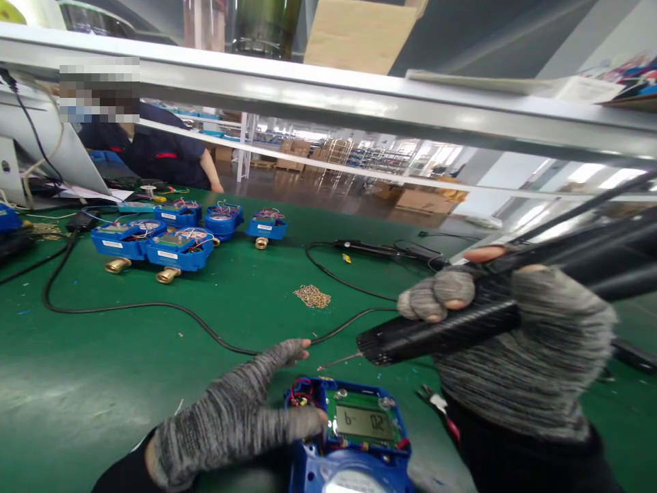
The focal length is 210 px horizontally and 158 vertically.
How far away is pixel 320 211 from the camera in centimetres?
202.1

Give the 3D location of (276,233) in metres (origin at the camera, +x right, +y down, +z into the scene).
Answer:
(-0.158, -0.053, 0.619)

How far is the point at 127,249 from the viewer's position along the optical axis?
1.158ft

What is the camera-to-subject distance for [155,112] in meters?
0.805

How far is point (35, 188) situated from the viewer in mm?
631

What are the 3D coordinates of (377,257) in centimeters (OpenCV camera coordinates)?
(14.6, 4.5, 74.1)

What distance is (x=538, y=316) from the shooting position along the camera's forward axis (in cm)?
12.7

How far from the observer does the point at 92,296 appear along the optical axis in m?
0.307

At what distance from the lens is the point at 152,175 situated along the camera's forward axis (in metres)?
0.980

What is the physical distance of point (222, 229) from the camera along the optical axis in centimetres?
54.7

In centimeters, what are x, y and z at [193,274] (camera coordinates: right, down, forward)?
(-31.6, 8.9, 44.1)

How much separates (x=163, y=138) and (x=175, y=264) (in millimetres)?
1002

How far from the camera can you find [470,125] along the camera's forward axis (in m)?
0.332

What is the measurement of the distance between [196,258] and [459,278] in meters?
0.410
